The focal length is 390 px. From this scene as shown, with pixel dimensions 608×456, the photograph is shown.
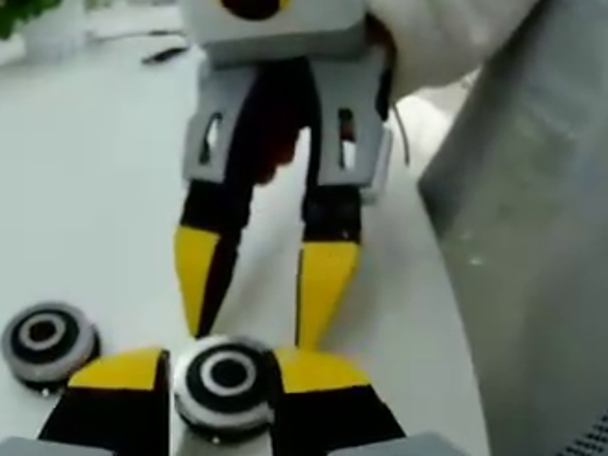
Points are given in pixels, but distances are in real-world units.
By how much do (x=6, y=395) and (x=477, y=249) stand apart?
0.913ft

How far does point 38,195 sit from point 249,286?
0.17 meters

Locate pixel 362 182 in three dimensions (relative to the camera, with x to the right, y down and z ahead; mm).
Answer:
(23, -17, 151)

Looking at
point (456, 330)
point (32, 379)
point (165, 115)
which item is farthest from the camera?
point (165, 115)

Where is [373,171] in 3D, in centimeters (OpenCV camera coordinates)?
(2.7, -2.1, 15.1)

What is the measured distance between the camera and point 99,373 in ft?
0.28

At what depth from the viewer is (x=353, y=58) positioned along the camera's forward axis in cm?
16.0

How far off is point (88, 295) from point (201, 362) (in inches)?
3.20

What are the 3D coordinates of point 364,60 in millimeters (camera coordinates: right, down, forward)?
(29, -71, 160)

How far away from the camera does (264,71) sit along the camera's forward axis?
166 mm

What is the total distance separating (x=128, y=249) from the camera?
0.677 ft

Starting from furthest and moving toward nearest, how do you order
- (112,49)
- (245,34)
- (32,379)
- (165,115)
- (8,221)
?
1. (112,49)
2. (165,115)
3. (8,221)
4. (245,34)
5. (32,379)

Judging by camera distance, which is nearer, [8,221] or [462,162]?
[8,221]

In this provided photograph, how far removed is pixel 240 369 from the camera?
0.13m

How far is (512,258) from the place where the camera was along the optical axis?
22.5 centimetres

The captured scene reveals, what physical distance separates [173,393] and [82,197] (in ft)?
0.56

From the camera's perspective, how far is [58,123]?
0.34 metres

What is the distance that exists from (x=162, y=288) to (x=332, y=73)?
0.13 m

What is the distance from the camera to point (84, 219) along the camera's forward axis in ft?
0.73

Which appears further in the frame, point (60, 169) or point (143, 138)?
point (143, 138)

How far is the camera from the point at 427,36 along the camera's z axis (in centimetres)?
20.9

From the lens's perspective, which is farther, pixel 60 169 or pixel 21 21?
pixel 21 21

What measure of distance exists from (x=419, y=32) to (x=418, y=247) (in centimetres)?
12.6
